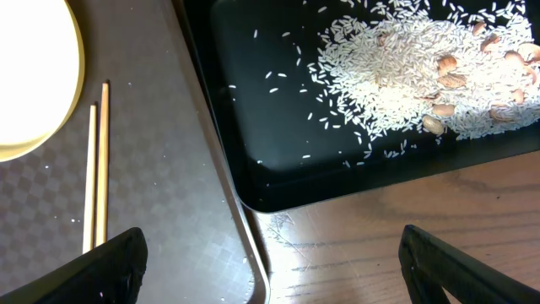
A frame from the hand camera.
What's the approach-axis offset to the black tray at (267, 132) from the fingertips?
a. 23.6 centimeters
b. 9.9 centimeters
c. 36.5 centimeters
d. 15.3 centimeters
d.
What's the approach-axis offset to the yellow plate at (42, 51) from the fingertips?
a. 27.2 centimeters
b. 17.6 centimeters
b.
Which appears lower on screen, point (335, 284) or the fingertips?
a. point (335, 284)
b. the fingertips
a.
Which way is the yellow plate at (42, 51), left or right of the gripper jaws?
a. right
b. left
b.
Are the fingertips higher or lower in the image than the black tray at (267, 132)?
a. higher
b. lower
b.
